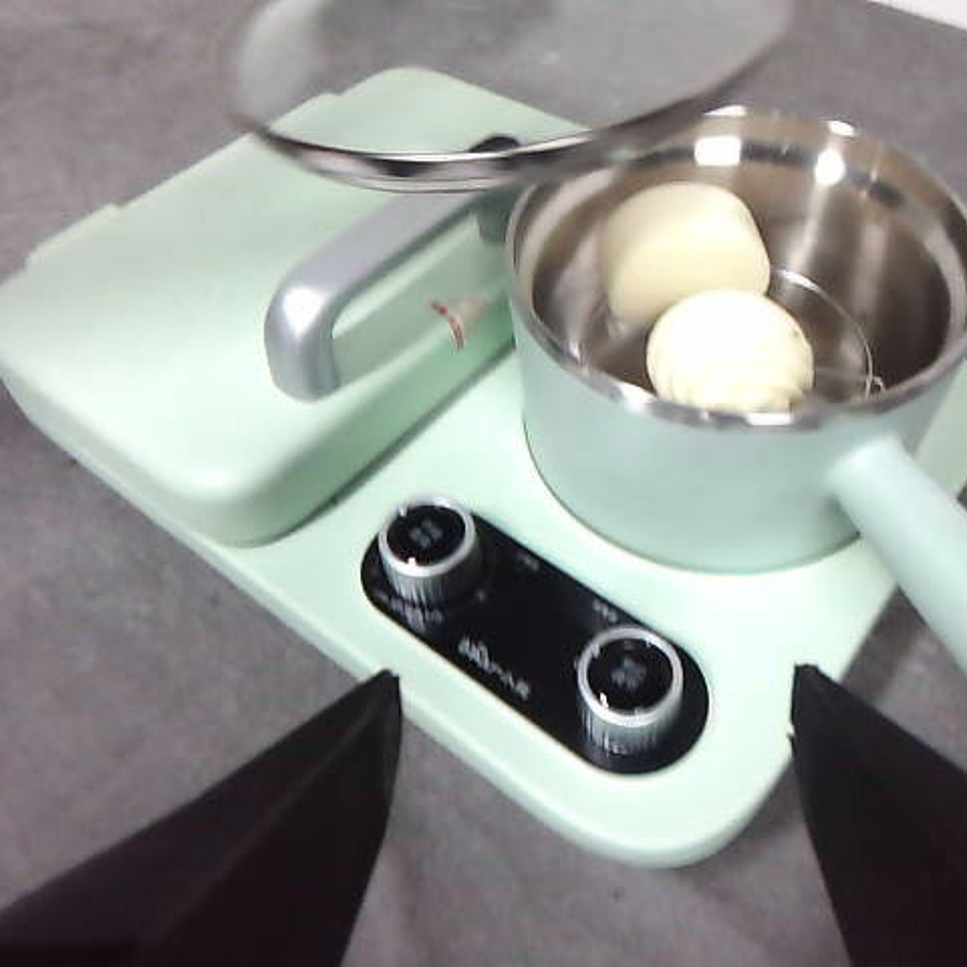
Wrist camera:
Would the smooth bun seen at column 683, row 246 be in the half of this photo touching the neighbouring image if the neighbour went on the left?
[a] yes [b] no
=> [b] no
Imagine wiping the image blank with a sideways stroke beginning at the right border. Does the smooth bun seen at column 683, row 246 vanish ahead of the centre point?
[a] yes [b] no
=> [a] yes
